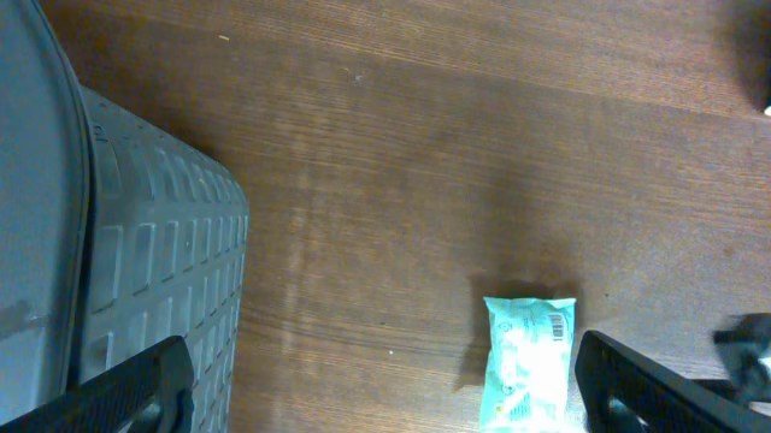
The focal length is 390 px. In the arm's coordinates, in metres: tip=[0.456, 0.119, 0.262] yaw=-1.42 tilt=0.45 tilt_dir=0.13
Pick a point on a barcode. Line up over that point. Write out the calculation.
Barcode: at (558, 324)
Spot straight below the gripper: (382, 250)
Error right in the picture ≈ 0.153 m
Error up in the picture ≈ -0.060 m
Picture right, in the arm's axes = (cos(yaw), sin(yaw)) = (cos(-1.42), sin(-1.42)) = (0.150, -0.989)
Picture up, in the arm's axes = (-sin(yaw), cos(yaw)) = (0.989, 0.150)
Move = error right × picture right + error up × picture up = 0.153 × (0.150, -0.989) + (-0.060) × (0.989, 0.150) = (-0.036, -0.160) m
Goal = tip + move = (0.456, 0.119) + (-0.036, -0.160) = (0.420, -0.041) m
Length of the move = √((-0.036)² + (-0.160)²) = 0.164 m
Lined up before moving (within 0.02 m)? 0.164 ≥ 0.02, so no
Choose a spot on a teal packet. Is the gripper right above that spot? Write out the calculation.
Teal packet: at (531, 322)
Spot straight below the gripper: (382, 250)
Error right in the picture ≈ 0.129 m
Error up in the picture ≈ -0.058 m
Picture right, in the arm's axes = (cos(yaw), sin(yaw)) = (cos(-1.42), sin(-1.42)) = (0.150, -0.989)
Picture up, in the arm's axes = (-sin(yaw), cos(yaw)) = (0.989, 0.150)
Move = error right × picture right + error up × picture up = 0.129 × (0.150, -0.989) + (-0.058) × (0.989, 0.150) = (-0.038, -0.136) m
Goal = tip + move = (0.456, 0.119) + (-0.038, -0.136) = (0.418, -0.017) m
Length of the move = √((-0.038)² + (-0.136)²) = 0.141 m
Lined up (within 0.02 m)? 0.141 ≥ 0.02, so no
